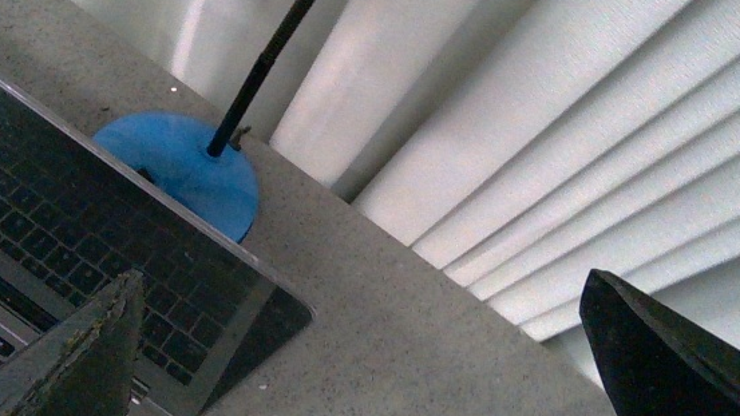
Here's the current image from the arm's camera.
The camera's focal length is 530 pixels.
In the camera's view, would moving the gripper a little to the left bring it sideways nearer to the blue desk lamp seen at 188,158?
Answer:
yes
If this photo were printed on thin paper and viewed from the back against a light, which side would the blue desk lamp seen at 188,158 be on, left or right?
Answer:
right
